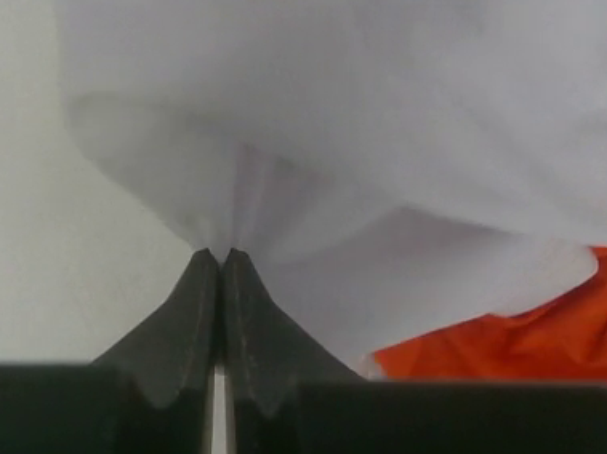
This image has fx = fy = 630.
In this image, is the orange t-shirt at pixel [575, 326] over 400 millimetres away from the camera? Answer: Nope
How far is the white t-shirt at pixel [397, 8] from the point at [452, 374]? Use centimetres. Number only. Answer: 13.5
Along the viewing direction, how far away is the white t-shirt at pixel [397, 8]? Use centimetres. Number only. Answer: 22.0
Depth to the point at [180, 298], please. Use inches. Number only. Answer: 4.2
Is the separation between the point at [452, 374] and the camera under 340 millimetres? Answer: Yep
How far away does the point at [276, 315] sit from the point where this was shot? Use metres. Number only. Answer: 0.102
